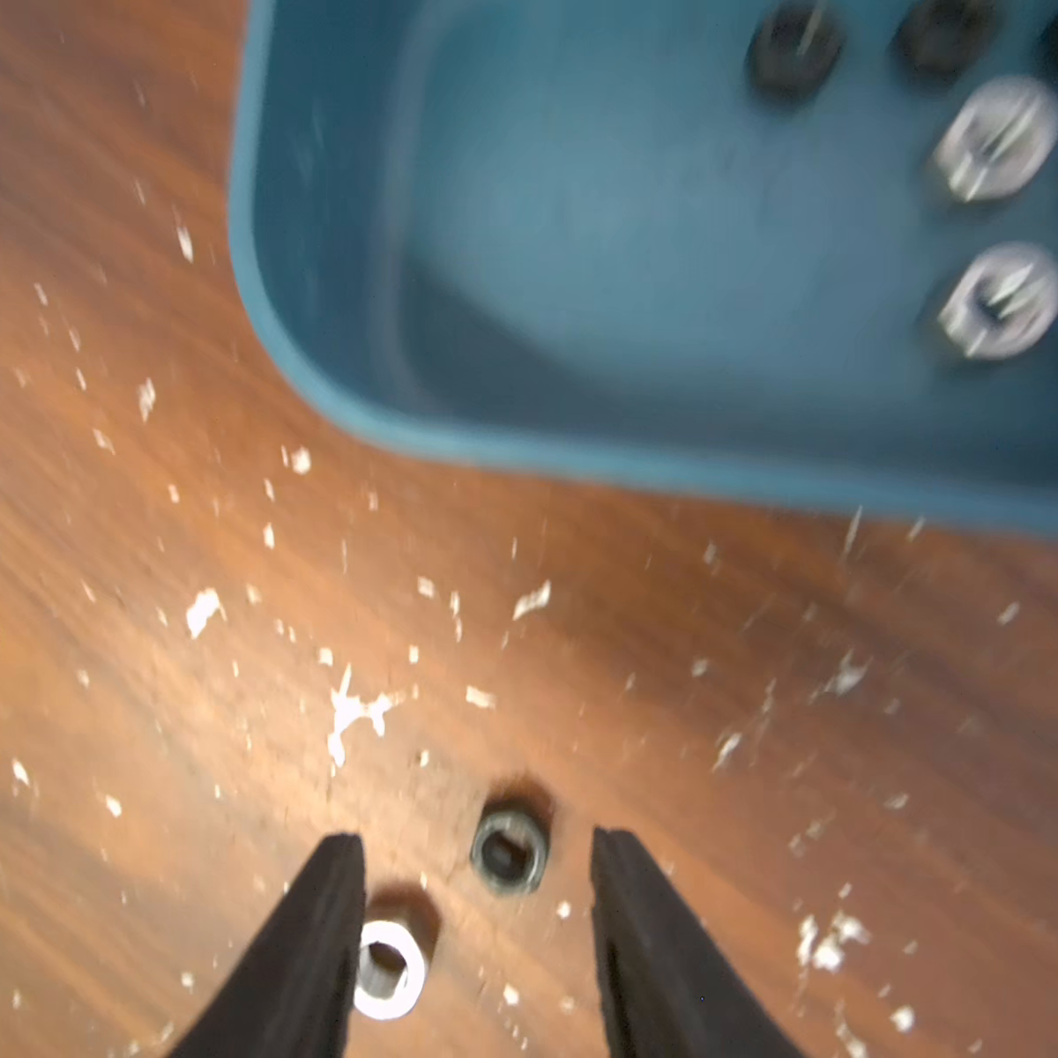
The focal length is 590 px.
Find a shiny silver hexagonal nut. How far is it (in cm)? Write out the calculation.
Pixel: (1003, 134)
Edges: (958, 113), (1040, 167)
Apparent span = √((1040 - 958)² + (167 - 113)²) = 98 px
Actual span ≈ 2.5 cm
Depth = focal length · actual span / apparent span = 590 · 2.5 / 98 = 15.1 cm
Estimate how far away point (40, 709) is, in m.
0.20
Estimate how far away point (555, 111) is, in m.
0.18
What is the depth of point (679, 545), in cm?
17.3
